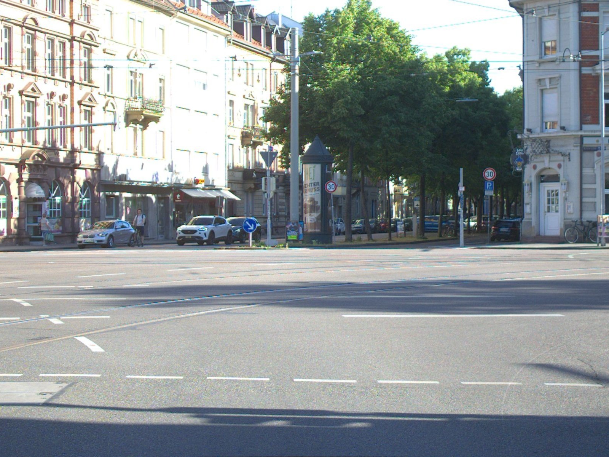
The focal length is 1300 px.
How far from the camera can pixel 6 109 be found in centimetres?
6560

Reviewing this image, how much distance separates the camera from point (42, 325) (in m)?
15.4

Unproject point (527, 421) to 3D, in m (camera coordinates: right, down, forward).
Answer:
(1.56, 1.34, 9.17)

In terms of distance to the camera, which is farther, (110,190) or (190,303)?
(110,190)

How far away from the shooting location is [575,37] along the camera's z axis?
58.1 meters

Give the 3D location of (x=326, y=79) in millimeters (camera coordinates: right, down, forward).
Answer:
(1153, -7818, 68696)

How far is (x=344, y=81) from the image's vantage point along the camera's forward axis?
217ft

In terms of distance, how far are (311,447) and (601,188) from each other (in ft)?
168

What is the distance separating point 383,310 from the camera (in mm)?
17861

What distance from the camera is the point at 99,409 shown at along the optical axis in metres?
9.17

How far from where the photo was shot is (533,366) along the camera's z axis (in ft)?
40.2

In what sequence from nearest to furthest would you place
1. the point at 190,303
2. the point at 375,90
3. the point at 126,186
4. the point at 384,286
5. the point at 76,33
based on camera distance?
the point at 190,303
the point at 384,286
the point at 375,90
the point at 76,33
the point at 126,186

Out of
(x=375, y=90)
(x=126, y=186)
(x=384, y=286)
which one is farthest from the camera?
(x=126, y=186)

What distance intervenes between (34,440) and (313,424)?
1906 mm

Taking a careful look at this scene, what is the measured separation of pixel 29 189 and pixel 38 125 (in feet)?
33.3

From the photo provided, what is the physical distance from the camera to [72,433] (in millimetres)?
8341

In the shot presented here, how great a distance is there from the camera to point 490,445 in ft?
27.2

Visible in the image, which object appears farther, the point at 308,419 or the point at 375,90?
the point at 375,90

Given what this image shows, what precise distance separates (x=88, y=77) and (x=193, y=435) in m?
66.9

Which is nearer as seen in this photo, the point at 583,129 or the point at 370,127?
the point at 583,129

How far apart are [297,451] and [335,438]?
20.7 inches

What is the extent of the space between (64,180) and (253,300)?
5329 centimetres

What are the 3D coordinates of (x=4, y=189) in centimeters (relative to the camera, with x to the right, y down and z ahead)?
(-1498, -196, 6493)
